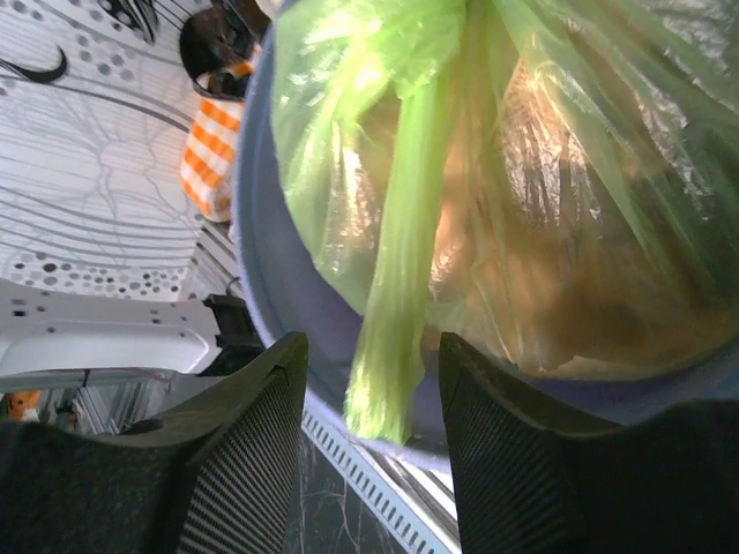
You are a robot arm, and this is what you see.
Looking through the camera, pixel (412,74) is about 14.8 centimetres away.
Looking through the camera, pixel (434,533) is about 41.7 centimetres away.
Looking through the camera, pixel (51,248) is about 65.2 centimetres away.
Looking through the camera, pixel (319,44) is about 15.7 centimetres away.
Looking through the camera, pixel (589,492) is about 4.9 centimetres away.
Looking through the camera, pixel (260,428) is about 9.0 centimetres away.
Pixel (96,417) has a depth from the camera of 103.3 centimetres.
